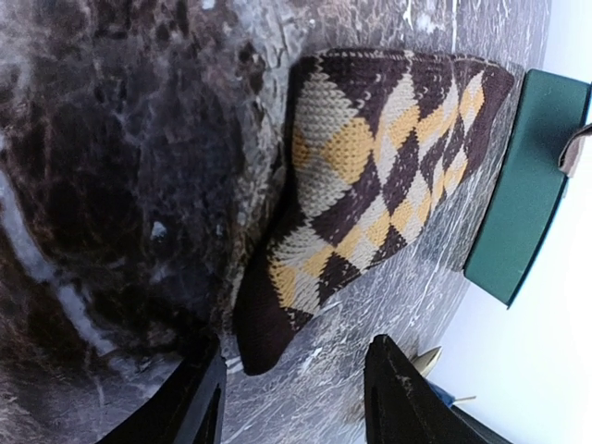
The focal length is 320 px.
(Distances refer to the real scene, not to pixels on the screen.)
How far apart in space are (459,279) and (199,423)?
39.0 cm

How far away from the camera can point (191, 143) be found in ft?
0.20

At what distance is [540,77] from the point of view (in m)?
0.25

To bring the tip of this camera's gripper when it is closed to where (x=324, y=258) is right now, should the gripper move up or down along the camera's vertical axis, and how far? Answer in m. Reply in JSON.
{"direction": "up", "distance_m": 0.041}

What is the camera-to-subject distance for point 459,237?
277 mm

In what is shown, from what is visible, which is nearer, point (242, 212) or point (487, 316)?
point (242, 212)

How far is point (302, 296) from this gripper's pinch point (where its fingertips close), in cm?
3.0

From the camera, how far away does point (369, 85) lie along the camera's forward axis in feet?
0.23

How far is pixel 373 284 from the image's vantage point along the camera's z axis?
16.4cm

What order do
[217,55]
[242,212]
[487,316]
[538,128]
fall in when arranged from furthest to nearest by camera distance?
[487,316]
[538,128]
[242,212]
[217,55]

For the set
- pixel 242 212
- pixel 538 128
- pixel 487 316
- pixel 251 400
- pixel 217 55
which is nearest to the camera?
pixel 217 55

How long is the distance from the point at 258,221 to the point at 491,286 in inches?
14.79

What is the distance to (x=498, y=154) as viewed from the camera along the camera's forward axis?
0.28 m

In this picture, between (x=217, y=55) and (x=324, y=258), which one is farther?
(x=324, y=258)

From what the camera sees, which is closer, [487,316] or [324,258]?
[324,258]

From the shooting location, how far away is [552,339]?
44.9 cm

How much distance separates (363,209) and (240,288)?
4.2cm

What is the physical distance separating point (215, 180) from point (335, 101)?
0.107ft

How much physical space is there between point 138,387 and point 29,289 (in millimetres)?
45

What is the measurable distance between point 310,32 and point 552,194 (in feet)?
1.15

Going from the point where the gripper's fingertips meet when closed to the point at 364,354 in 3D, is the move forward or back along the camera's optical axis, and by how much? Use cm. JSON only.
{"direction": "forward", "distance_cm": 10.9}

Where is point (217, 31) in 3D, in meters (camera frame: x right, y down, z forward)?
(-0.014, -0.038, 0.055)

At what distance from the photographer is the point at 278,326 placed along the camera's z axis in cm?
8.9

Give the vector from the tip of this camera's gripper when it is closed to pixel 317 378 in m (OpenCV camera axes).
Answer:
(0.017, 0.038, 0.072)

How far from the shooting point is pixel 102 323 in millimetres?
62

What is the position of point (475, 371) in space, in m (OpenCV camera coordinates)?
(0.429, 0.341, 0.580)

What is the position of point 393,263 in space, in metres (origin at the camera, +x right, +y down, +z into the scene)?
(0.061, 0.024, 0.175)
